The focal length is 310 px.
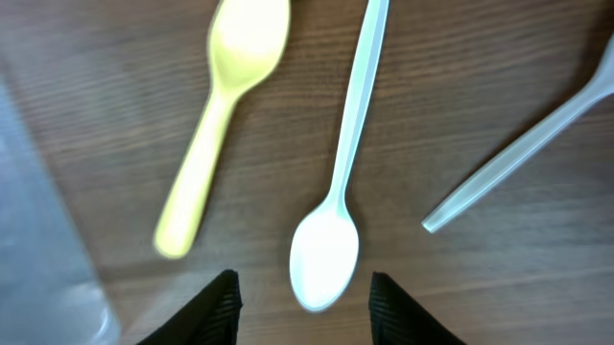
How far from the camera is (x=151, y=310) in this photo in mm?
205

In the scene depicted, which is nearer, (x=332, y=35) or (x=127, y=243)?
(x=332, y=35)

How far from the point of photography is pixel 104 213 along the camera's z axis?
0.605 ft

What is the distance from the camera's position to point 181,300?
0.20 m

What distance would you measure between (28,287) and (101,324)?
5.3 centimetres

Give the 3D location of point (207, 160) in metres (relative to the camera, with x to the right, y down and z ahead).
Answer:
(-0.052, -0.006, 0.168)

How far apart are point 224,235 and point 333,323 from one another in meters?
0.09

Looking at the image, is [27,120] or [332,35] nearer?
[332,35]

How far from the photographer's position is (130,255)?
0.19 meters

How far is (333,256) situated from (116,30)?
16.3cm

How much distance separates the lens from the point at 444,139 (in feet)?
0.52

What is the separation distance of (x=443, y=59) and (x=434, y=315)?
151 mm

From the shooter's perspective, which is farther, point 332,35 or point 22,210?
point 22,210

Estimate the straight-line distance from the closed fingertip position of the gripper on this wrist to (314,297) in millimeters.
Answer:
99

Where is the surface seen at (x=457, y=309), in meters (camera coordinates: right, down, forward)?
(0.094, 0.085, 0.190)

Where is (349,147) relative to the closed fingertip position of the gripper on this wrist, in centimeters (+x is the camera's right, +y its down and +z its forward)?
(2.4, -4.7, 6.7)

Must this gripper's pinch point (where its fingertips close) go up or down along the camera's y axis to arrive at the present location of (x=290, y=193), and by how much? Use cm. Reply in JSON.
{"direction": "up", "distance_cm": 2.3}

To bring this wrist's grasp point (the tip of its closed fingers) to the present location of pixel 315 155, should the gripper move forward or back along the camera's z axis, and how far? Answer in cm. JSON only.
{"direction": "forward", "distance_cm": 7.1}

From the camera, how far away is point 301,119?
0.16 metres

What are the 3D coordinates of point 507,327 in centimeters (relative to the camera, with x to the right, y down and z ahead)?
(12.7, 9.8, 19.2)

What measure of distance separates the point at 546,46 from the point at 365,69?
3.30 inches

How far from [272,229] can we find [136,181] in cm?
8.2

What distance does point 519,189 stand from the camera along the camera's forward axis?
0.17 metres

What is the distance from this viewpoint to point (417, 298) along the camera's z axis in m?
0.19

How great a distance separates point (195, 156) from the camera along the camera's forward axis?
0.17 metres
